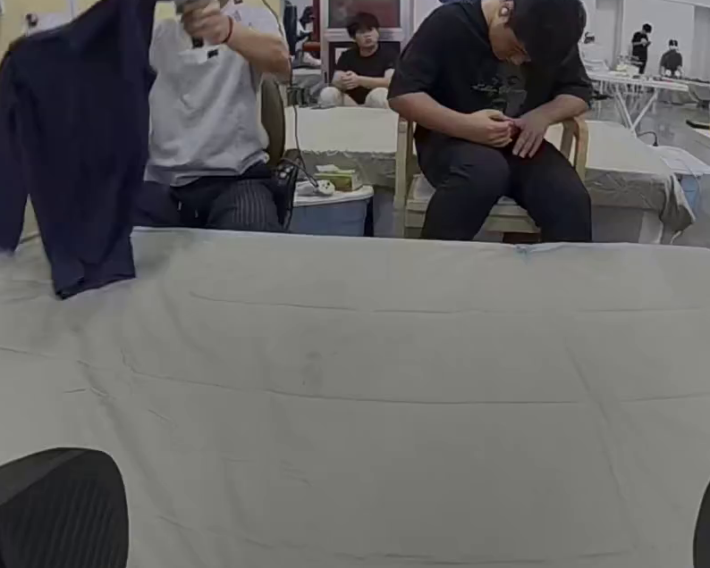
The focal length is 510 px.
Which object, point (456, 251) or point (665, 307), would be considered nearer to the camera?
point (665, 307)

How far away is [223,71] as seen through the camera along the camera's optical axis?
1256mm

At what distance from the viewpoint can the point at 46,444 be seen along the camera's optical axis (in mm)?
520

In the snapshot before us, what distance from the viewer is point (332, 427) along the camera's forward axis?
0.559 metres

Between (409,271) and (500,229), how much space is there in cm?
60.2

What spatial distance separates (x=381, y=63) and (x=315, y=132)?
142.9cm

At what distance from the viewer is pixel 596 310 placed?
74.6 cm

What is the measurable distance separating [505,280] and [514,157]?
0.604m

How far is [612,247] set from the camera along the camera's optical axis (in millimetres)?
949

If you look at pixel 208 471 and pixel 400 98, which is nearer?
pixel 208 471

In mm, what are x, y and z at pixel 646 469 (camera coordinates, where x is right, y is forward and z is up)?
(298, 456, -204)

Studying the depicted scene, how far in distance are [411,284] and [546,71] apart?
0.792 metres

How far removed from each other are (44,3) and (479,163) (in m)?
1.727

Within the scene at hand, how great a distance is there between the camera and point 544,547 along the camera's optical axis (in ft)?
1.305

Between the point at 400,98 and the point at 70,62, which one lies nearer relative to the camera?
the point at 70,62

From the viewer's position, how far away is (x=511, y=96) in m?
1.335

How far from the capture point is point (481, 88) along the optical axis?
4.341 feet

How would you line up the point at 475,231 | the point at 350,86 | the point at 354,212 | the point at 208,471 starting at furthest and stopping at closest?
the point at 350,86 → the point at 354,212 → the point at 475,231 → the point at 208,471

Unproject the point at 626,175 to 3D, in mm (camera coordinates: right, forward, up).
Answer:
(945, 1574, 366)

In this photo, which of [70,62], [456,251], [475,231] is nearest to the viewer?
[70,62]

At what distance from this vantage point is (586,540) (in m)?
0.395

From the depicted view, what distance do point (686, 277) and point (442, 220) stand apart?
62.6 centimetres

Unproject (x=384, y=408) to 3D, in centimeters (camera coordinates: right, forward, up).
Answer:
(3.2, 58.5, -14.6)
